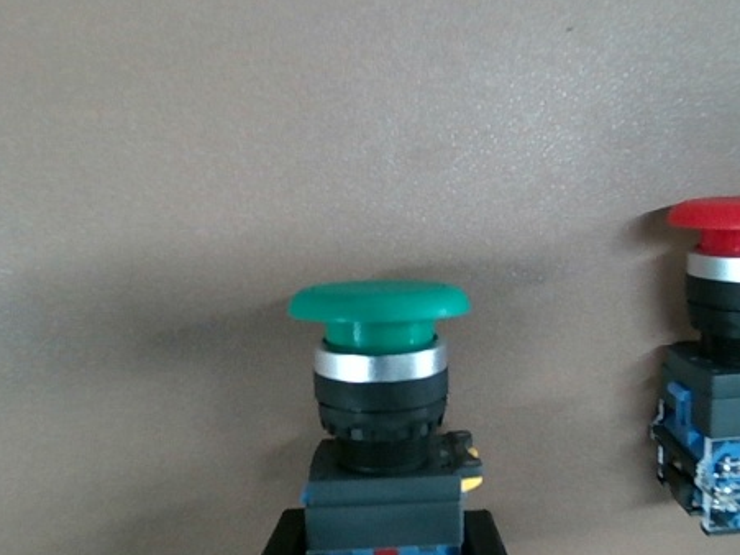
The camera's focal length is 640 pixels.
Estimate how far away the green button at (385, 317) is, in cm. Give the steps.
True size ≈ 3.3 cm
Edges: (294, 317), (450, 317)
Apparent size = 450 - 294 = 156 px
Distance = focal length · true size / apparent size = 640 · 3.3 / 156 = 13.5 cm
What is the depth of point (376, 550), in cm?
13.1
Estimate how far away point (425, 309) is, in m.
0.128
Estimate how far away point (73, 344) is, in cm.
15.8
